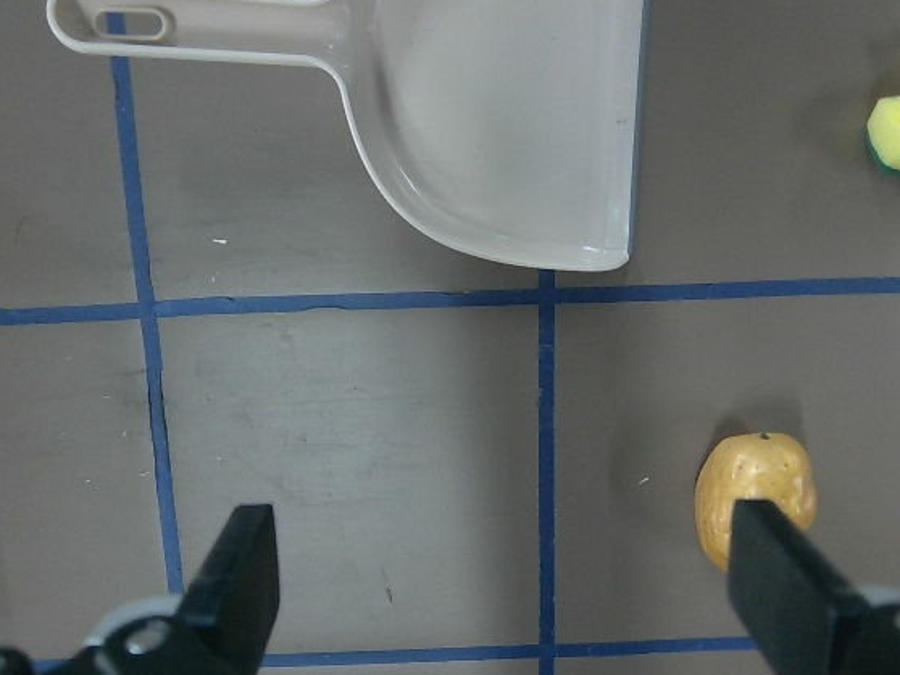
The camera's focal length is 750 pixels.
> How far is the dustpan handle from where the fingertips are? Measure in m. Answer in a sentence.
The separation between the fingertips and the dustpan handle measures 0.293 metres.
